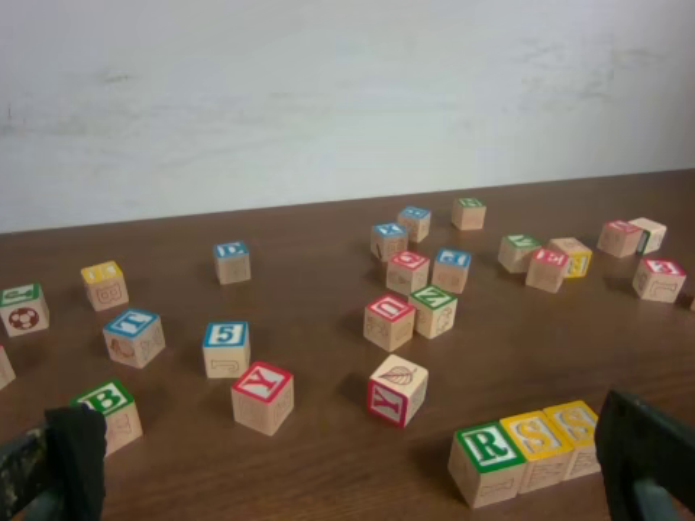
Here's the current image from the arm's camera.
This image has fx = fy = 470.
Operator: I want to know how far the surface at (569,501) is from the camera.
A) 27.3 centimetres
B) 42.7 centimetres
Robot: A
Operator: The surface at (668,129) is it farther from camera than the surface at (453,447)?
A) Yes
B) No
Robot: A
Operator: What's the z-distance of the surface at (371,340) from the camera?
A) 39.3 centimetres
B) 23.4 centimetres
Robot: A
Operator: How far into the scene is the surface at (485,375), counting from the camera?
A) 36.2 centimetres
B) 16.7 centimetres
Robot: A
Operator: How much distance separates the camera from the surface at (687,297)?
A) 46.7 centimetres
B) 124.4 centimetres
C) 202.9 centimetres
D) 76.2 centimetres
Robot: A
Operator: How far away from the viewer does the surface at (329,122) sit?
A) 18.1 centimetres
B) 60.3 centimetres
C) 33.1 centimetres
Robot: B
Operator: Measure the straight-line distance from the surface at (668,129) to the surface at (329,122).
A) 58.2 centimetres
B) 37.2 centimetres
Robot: A
